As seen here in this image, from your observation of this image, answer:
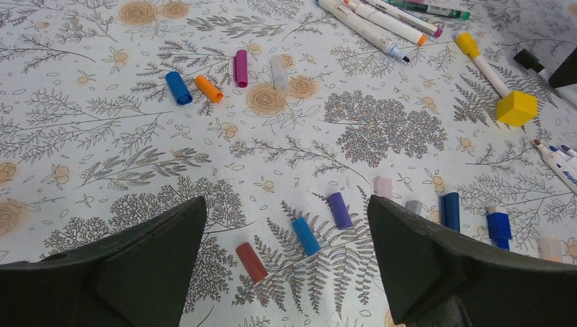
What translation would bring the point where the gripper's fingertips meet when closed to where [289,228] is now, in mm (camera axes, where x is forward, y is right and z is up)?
(98, 2, -33)

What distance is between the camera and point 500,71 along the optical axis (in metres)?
0.357

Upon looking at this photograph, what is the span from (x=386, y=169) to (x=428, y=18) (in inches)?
9.44

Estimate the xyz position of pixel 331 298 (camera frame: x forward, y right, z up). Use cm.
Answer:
(22.9, 3.3, -10.3)

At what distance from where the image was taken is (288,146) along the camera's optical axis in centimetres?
28.0

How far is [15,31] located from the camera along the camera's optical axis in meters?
0.298

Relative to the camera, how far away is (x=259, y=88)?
0.995ft

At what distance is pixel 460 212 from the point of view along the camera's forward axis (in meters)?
0.272

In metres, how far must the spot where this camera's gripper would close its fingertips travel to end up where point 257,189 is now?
0.112

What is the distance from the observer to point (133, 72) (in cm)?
29.4

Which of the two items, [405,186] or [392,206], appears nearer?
[392,206]

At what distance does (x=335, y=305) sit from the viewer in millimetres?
227

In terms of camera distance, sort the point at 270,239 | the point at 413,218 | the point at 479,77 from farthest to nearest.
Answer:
the point at 479,77
the point at 270,239
the point at 413,218

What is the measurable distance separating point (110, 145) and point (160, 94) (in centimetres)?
6.7

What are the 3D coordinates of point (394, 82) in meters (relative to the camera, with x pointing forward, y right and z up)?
(0.329, 0.118, 0.094)

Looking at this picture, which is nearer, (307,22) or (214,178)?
(214,178)

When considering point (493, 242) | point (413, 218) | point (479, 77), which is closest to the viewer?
point (413, 218)

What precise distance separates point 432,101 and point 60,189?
14.56 inches

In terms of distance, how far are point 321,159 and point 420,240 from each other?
190 mm

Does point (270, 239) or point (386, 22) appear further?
point (386, 22)

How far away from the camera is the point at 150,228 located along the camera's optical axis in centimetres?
9.7

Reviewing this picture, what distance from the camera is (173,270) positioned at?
0.110 m

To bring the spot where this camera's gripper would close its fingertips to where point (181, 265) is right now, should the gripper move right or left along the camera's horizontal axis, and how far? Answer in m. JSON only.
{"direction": "left", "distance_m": 0.042}

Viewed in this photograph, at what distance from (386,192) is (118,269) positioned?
23.7 cm

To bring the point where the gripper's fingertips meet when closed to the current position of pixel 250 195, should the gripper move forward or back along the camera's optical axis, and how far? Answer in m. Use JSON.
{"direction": "forward", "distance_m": 0.106}

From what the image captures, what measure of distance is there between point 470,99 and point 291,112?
210 millimetres

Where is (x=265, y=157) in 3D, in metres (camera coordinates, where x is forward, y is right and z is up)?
(0.272, -0.023, 0.008)
